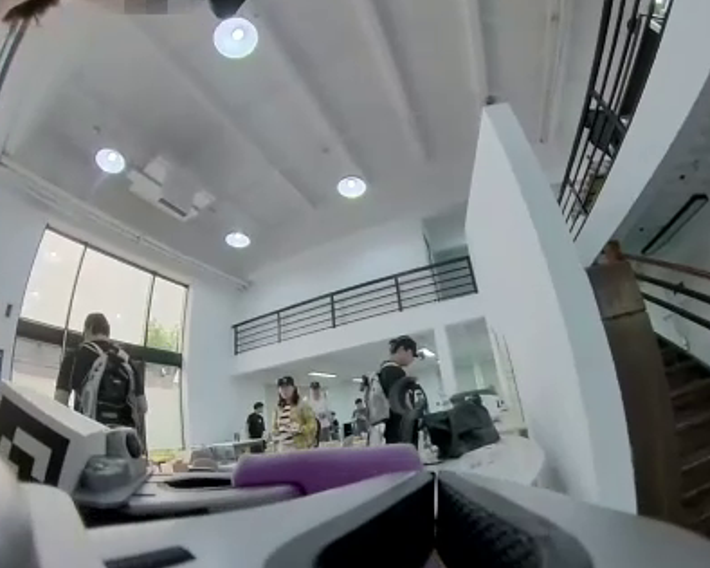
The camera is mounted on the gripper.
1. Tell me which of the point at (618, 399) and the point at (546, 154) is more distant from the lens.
point at (546, 154)
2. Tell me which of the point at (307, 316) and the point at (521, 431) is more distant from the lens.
point at (307, 316)
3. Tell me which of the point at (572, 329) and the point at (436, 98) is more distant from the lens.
point at (436, 98)
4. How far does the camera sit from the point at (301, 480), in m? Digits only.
0.14
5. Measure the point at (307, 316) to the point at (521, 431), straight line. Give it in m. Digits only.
5.04
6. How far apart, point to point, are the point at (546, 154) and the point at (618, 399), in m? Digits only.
6.27
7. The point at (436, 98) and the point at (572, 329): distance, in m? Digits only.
5.29
